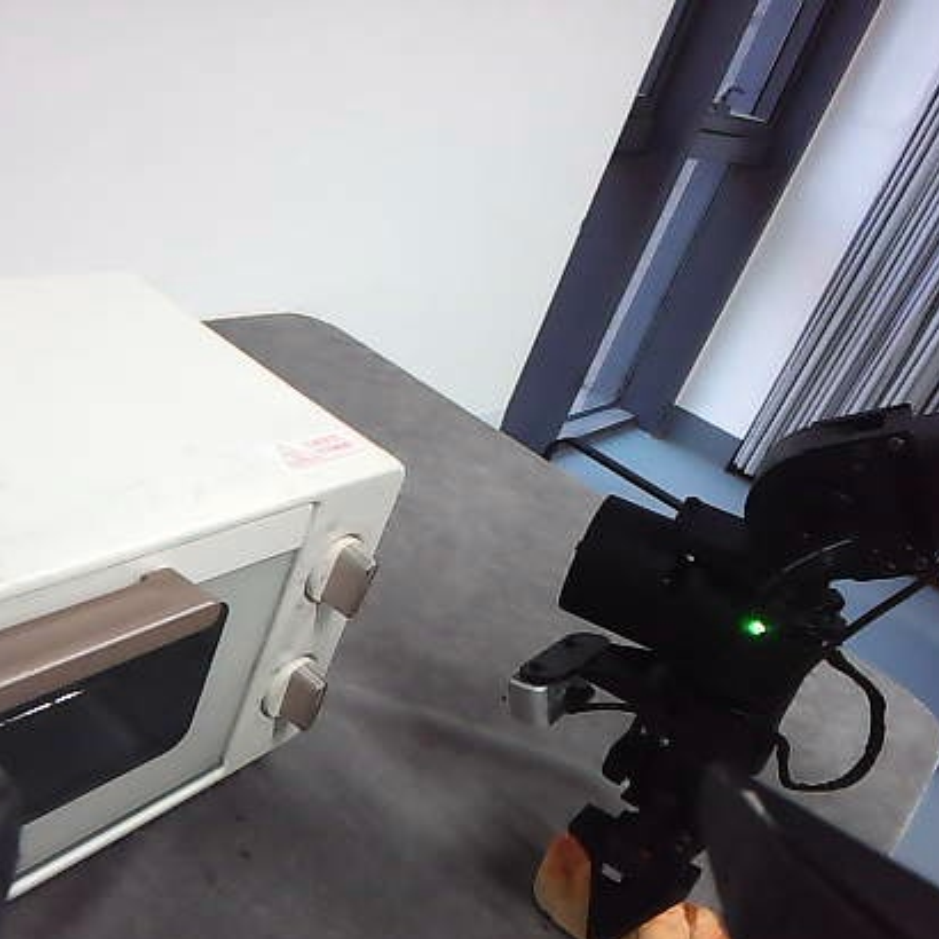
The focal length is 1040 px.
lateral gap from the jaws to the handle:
Left 10.7 centimeters.
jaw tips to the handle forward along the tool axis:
17.2 centimeters.
